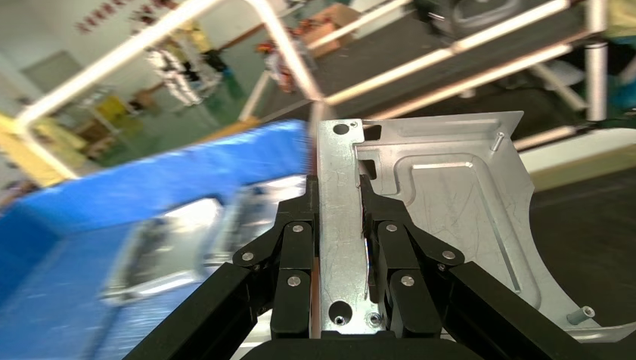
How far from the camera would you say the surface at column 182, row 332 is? 7.8 centimeters from the camera.
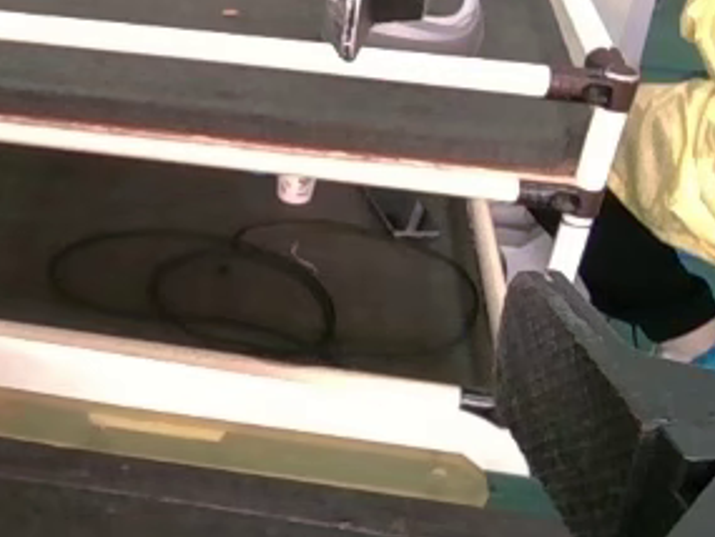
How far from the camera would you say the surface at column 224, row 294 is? 148.0 centimeters from the camera.
